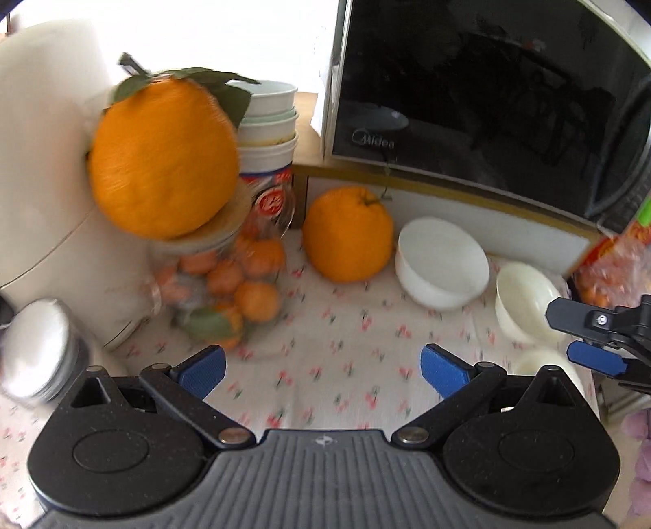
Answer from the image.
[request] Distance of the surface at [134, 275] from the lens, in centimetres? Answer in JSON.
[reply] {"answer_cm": 18.0}
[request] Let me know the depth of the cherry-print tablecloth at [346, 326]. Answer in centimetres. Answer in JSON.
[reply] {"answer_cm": 27.2}
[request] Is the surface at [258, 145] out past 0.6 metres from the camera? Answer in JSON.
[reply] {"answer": false}
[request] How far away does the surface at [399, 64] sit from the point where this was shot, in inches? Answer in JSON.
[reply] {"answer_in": 7.4}
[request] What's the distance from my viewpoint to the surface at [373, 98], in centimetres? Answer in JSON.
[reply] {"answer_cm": 21.1}
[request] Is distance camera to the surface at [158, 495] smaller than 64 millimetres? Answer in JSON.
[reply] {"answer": true}
